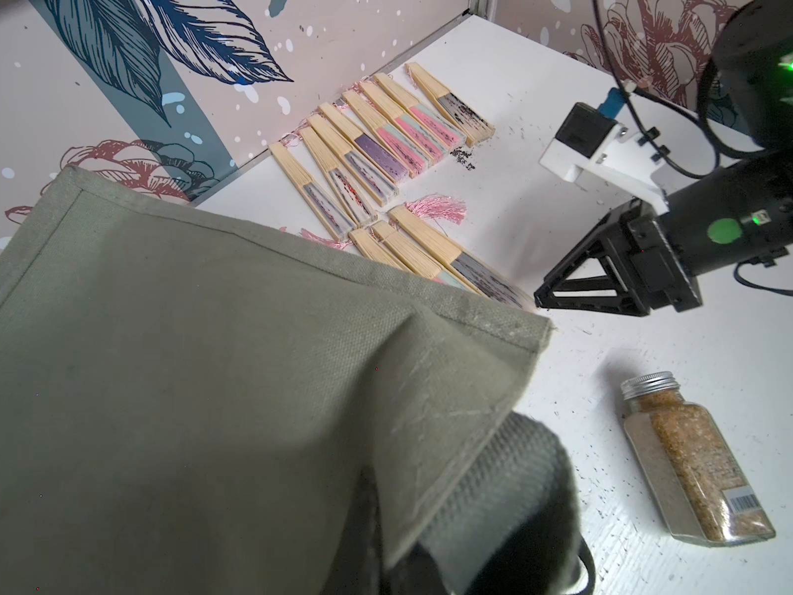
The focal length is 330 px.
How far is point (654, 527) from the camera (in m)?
0.278
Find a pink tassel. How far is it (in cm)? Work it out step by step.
Location: (436, 205)
Edges: (411, 202), (466, 212)
Span in pixels = √((466 - 411)² + (212 - 202)²) = 56 px
Physical span ≈ 7.4 cm
Distance from the camera = focal length · physical span / span in pixels = 330 · 7.4 / 56 = 43.6 cm
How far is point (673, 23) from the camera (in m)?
0.482
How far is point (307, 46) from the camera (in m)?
0.503
